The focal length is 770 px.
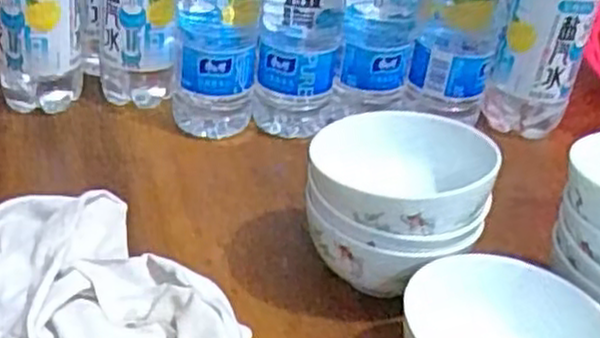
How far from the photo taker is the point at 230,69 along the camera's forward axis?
55.7 cm

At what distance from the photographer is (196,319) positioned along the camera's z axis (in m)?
0.390

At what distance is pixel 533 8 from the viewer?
0.613 meters

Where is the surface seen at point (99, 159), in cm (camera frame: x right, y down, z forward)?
(-14.2, -0.6, 53.8)

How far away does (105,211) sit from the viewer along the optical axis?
0.466 meters

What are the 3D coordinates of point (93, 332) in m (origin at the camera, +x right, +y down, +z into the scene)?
(-0.099, 0.079, 0.368)

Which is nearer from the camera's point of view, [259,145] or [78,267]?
[78,267]

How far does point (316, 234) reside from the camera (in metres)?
0.432

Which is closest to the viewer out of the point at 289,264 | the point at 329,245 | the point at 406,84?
the point at 329,245

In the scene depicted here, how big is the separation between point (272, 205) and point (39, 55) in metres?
0.212

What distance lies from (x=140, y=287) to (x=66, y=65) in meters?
0.241

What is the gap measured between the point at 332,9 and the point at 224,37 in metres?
0.108

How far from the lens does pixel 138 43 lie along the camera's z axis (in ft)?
1.915

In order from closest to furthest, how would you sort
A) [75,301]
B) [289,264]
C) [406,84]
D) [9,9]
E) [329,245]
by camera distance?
[75,301], [329,245], [289,264], [9,9], [406,84]

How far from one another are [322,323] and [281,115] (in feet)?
0.705

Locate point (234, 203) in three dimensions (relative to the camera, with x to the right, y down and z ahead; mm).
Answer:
(-44, 23, 521)

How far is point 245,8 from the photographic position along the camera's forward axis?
0.593 metres

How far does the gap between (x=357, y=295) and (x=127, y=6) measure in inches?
11.21

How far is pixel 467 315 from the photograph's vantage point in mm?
402

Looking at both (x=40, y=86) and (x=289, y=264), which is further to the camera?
(x=40, y=86)

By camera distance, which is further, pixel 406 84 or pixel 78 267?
pixel 406 84

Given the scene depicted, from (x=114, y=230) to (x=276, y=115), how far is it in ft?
0.612

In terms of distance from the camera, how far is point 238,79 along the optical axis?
1.865 ft
